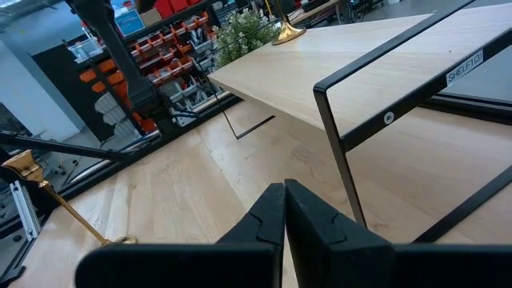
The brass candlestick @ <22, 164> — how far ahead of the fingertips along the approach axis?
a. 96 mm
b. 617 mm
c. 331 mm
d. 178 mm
d
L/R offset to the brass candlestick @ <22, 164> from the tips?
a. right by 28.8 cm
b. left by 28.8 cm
b
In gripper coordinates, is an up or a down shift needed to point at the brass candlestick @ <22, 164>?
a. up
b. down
b
